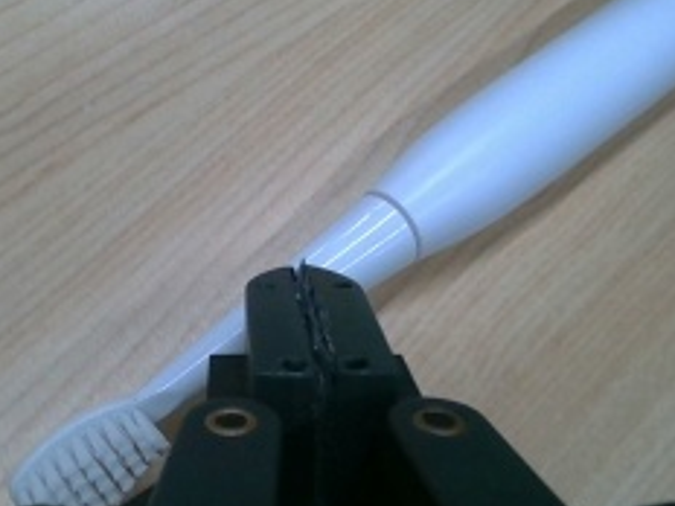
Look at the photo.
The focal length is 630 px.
How far into the scene is point column 286, row 219, counting from the camera? A rough figure will do. Answer: Approximately 13 cm.
What's the camera depth reading for point column 269, row 231? A rough figure will do. Answer: Approximately 13 cm.
Let me check the distance from the toothbrush @ column 490, row 141 to point column 286, row 219. A rough figure will do. Answer: Approximately 4 cm.
Taking depth into account, what's the distance between point column 161, row 143 and point column 577, row 268? A rough figure will do. Answer: Approximately 9 cm.
